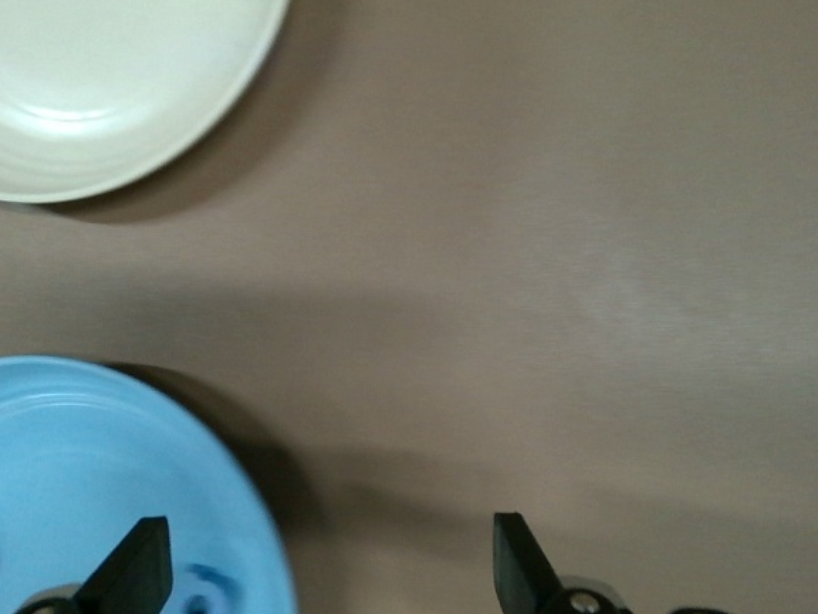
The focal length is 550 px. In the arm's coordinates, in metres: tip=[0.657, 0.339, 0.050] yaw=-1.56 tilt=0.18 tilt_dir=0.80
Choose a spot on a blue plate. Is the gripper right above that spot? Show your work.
Blue plate: pixel (56, 448)
Where the gripper would land: (357, 476)
Error right in the image ≈ -0.123 m
Error up in the image ≈ 0.009 m
Image right, in the arm's axes = (cos(yaw), sin(yaw)) = (cos(-1.56), sin(-1.56)) = (0.011, -1.000)
Image up, in the arm's axes = (-sin(yaw), cos(yaw)) = (1.000, 0.011)
Move = error right × image right + error up × image up = -0.123 × (0.011, -1.000) + 0.009 × (1.000, 0.011) = (0.008, 0.123) m
Goal = tip + move = (0.657, 0.339) + (0.008, 0.123) = (0.665, 0.462) m
Length of the move = √(0.008² + 0.123²) = 0.123 m
Lined up (within 0.02 m)? 0.123 ≥ 0.02, so no
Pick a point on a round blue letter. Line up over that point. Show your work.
Round blue letter: pixel (200, 606)
Where the gripper would land: (357, 476)
Error right in the image ≈ -0.062 m
Error up in the image ≈ -0.051 m
Image right, in the arm's axes = (cos(yaw), sin(yaw)) = (cos(-1.56), sin(-1.56)) = (0.011, -1.000)
Image up, in the arm's axes = (-sin(yaw), cos(yaw)) = (1.000, 0.011)
Move = error right × image right + error up × image up = -0.062 × (0.011, -1.000) + (-0.051) × (1.000, 0.011) = (-0.052, 0.061) m
Goal = tip + move = (0.657, 0.339) + (-0.052, 0.061) = (0.605, 0.400) m
Length of the move = √((-0.052)² + 0.061²) = 0.080 m
Lined up to begin with (within 0.02 m)? 0.080 ≥ 0.02, so no
